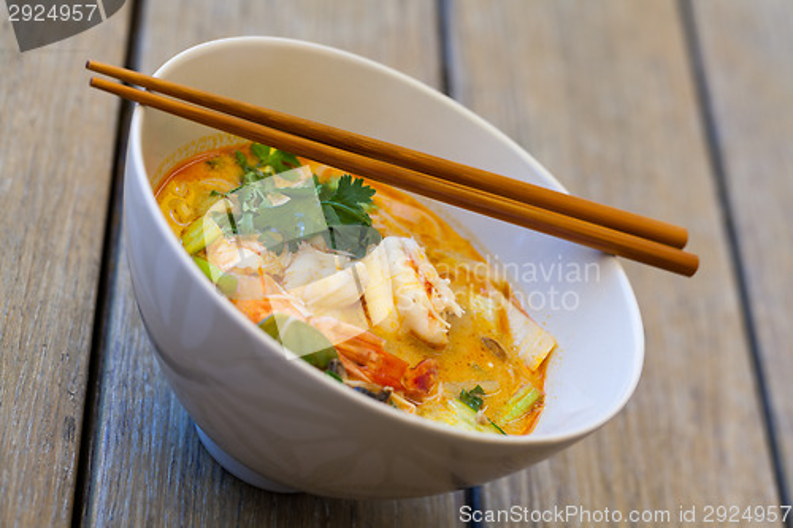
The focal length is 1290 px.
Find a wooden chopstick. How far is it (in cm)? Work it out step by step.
Position in the image: (424, 183)
Opposite edges: (91, 83), (695, 268)
Apparent span = √((695 - 91)² + (268 - 83)²) = 632 px
Actual span ≈ 22.1 cm
Distance from the camera = focal length · actual span / apparent span = 1290 · 22.1 / 632 = 45.1 cm
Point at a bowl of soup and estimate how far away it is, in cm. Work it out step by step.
Position in the image: (362, 289)
Opposite edges: (129, 146), (590, 432)
Apparent span = √((590 - 129)² + (432 - 146)²) = 543 px
Actual span ≈ 18.9 cm
Distance from the camera = focal length · actual span / apparent span = 1290 · 18.9 / 543 = 44.9 cm
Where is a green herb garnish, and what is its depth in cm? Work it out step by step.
Position in the image: (300, 206)
Opposite edges: (213, 192), (379, 235)
Apparent span = √((379 - 213)² + (235 - 192)²) = 171 px
Actual span ≈ 6.1 cm
Distance from the camera = focal length · actual span / apparent span = 1290 · 6.1 / 171 = 46.0 cm
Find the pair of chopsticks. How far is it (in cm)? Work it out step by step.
Position in the image: (419, 170)
Opposite edges: (86, 65), (695, 256)
Apparent span = √((695 - 86)² + (256 - 65)²) = 638 px
Actual span ≈ 22.3 cm
Distance from the camera = focal length · actual span / apparent span = 1290 · 22.3 / 638 = 45.1 cm
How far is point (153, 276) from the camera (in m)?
0.387
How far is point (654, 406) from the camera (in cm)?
54.6
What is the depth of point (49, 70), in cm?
52.9
